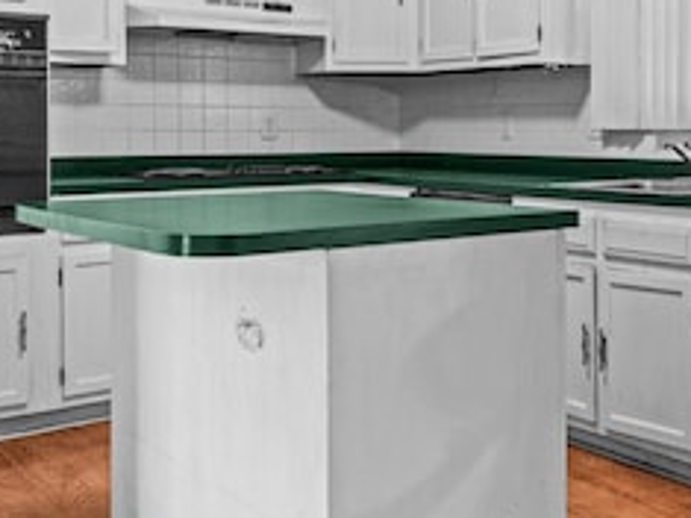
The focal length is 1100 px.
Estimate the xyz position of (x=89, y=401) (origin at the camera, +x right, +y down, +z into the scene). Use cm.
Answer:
(-95, 53, 456)

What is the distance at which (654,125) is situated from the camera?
4131 millimetres

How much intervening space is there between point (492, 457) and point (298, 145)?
3424 mm

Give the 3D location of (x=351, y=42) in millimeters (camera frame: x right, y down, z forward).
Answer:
(31, -1022, 5211)

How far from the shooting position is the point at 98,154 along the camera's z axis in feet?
16.7

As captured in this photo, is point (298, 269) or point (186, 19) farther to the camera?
point (186, 19)

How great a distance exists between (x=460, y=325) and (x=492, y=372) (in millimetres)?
142

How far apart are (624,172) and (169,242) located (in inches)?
109

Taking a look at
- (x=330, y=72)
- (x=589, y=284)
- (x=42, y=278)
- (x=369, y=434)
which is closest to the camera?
(x=369, y=434)

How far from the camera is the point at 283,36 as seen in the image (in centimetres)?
537

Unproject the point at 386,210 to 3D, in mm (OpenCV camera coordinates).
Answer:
(94, -108, 2439)

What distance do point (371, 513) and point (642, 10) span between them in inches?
103

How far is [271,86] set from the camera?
5.54 meters

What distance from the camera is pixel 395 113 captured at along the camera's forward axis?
586 cm

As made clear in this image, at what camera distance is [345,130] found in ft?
18.9

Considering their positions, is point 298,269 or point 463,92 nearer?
point 298,269

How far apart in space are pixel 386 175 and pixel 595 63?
109cm

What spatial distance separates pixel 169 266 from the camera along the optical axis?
2.88 meters

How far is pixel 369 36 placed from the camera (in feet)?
17.1

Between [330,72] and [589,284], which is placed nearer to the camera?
[589,284]

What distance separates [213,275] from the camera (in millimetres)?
2632

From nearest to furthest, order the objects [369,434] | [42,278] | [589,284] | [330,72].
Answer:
[369,434], [589,284], [42,278], [330,72]

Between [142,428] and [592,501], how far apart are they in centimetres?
132
